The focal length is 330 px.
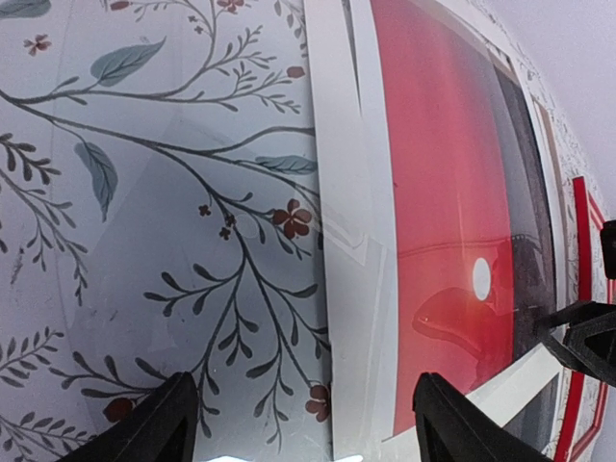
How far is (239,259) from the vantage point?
0.11 meters

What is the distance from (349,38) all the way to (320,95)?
49 mm

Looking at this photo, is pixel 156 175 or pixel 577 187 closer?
pixel 156 175

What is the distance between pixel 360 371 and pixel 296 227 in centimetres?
6.7

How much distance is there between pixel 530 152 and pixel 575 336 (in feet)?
0.59

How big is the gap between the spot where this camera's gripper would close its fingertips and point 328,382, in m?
0.03

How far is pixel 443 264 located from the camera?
0.539 feet

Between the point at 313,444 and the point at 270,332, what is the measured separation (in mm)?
53

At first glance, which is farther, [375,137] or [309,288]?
[375,137]

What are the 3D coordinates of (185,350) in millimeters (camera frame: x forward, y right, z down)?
(98, -40, 41)

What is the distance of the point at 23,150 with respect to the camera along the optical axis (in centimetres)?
7.9

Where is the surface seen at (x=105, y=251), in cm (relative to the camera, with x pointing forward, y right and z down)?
(9.1, -6.3, 0.8)

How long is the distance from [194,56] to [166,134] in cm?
3.7

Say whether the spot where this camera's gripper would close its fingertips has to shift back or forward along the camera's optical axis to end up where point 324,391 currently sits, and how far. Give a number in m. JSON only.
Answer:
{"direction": "forward", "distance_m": 0.028}

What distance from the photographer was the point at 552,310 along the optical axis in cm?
25.2

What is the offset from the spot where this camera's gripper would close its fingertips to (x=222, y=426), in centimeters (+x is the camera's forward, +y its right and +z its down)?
(0.6, -2.9, 1.9)

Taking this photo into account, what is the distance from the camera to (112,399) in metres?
0.08

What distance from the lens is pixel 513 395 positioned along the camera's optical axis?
19.7 centimetres

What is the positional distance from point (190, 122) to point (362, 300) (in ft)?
0.32

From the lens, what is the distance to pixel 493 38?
0.943 ft

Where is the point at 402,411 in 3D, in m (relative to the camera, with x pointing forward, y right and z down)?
(0.138, 0.048, 0.090)

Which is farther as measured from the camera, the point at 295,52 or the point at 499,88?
the point at 499,88

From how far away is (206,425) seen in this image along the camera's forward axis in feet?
0.32

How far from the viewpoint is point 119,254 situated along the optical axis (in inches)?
3.66

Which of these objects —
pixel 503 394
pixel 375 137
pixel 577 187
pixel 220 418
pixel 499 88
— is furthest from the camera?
pixel 577 187

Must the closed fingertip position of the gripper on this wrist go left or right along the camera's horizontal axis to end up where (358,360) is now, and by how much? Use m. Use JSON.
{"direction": "right", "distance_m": 0.022}

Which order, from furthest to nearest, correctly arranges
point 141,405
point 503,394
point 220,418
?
point 503,394 > point 220,418 > point 141,405
